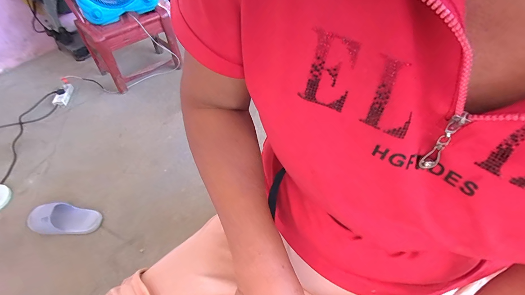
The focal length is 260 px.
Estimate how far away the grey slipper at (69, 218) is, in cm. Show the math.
Opposite edges: (27, 218), (103, 218)
Actual size across the line of sight ~ 25.0 cm
Apparent size = 103 - 27 = 76 px
Distance = focal length * actual size / apparent size = 260 * 25.0 / 76 = 85.5 cm
